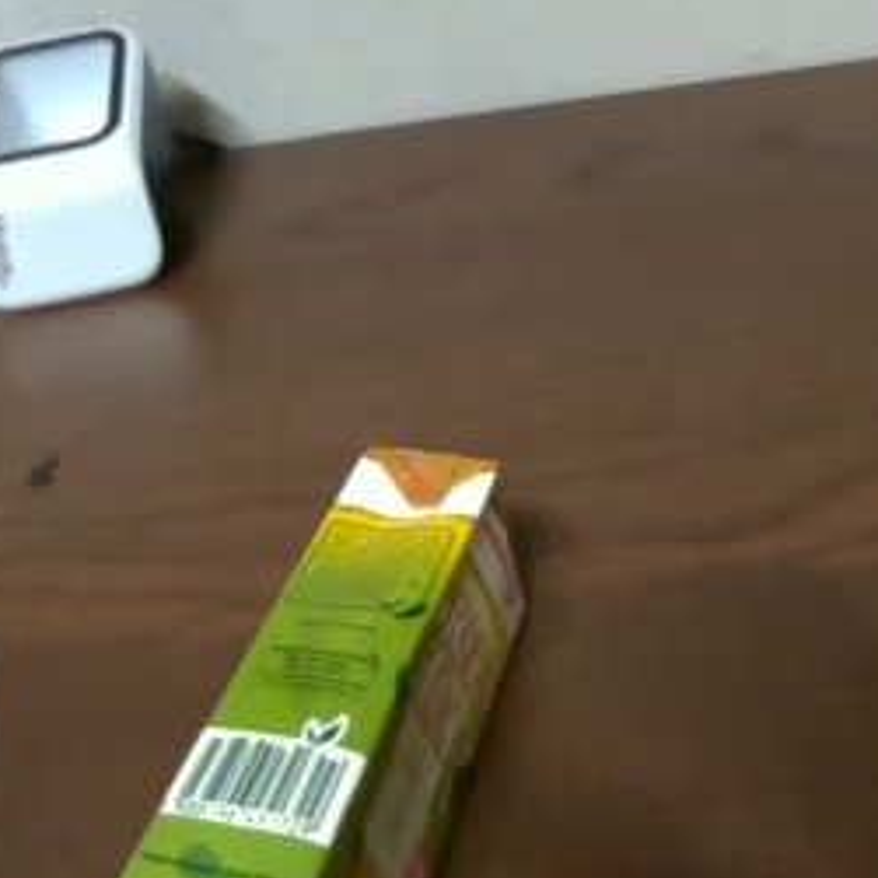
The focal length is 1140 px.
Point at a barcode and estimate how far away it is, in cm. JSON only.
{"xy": [260, 781], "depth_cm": 21.8}
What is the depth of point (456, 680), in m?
0.264
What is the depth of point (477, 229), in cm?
51.2
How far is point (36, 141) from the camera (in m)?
0.505
